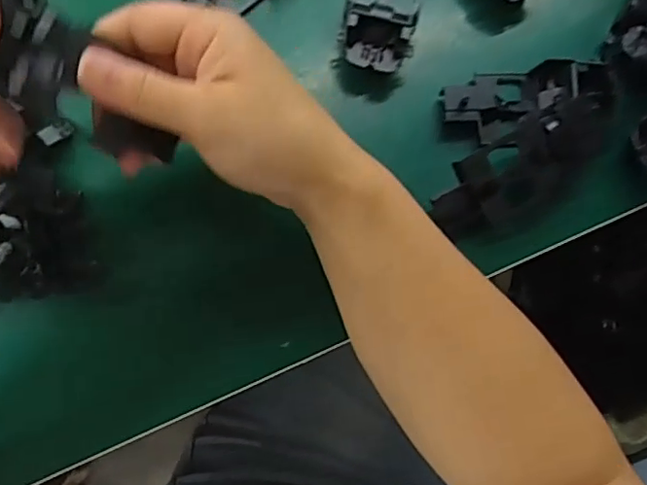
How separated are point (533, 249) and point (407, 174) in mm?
85

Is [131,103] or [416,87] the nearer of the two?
[131,103]

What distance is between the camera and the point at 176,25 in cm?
25.2

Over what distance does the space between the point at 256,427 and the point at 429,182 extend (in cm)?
27.1

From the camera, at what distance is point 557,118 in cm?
32.8

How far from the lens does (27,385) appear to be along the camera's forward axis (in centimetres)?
30.3

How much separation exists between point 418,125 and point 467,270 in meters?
0.109

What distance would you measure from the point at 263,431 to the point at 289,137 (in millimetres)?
313

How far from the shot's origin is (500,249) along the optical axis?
329 millimetres

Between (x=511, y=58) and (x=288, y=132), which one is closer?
(x=288, y=132)

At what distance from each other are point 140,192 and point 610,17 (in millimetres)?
304

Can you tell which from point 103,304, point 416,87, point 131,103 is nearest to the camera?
point 131,103

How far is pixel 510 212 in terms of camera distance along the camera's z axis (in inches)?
12.93

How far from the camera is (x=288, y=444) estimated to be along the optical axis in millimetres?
471

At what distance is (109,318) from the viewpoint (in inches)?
12.56

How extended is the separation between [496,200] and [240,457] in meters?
0.307

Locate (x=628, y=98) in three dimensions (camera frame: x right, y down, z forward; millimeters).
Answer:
(175, -80, 345)

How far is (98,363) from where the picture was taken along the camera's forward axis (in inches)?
12.31

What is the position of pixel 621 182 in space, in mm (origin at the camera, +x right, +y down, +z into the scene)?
(172, -32, 340)

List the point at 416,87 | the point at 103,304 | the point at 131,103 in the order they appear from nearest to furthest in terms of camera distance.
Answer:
1. the point at 131,103
2. the point at 103,304
3. the point at 416,87

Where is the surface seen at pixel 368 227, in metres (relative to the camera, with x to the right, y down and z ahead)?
(0.020, -0.005, 0.265)

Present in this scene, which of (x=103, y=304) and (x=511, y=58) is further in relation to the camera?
(x=511, y=58)

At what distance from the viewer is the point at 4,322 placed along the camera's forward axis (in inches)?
12.07
